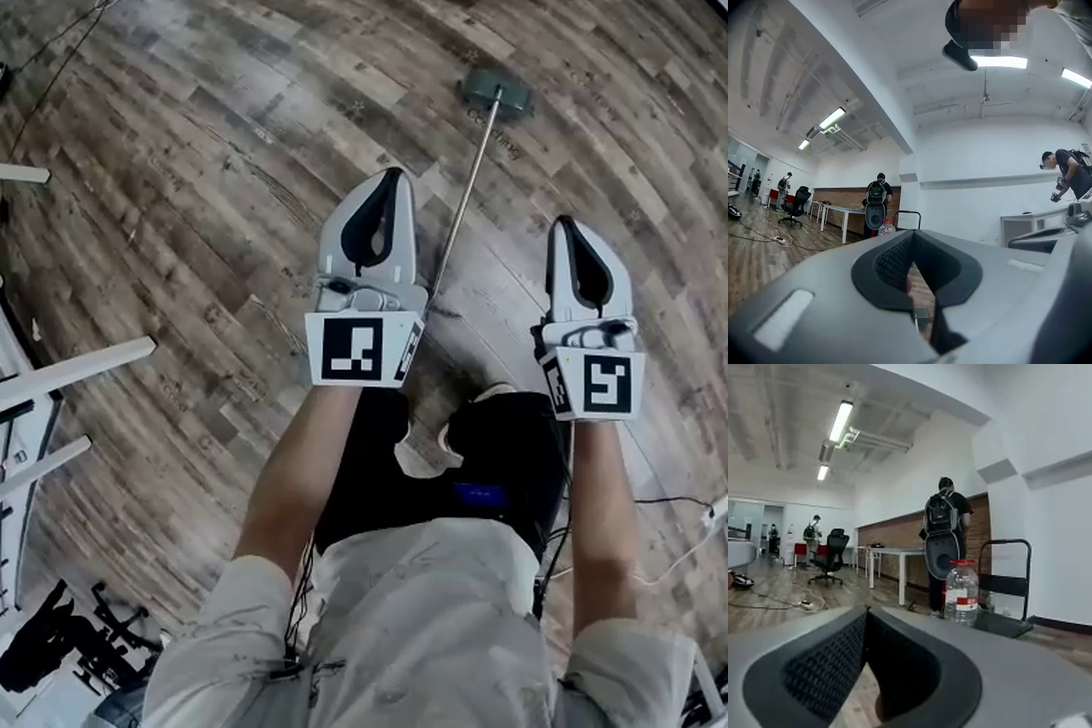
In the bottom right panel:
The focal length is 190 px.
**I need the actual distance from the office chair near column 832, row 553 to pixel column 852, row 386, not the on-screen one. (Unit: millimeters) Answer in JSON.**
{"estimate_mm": 11181}

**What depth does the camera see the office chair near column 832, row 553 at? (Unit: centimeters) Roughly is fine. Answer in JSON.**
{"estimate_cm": 1308}

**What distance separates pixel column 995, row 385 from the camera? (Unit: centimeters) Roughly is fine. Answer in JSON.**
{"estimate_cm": 695}

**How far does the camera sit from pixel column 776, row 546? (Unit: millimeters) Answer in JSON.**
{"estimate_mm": 20515}

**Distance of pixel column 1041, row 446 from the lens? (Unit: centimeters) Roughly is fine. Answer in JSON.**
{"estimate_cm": 610}

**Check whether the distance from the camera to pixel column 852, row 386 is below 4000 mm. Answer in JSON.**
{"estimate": false}

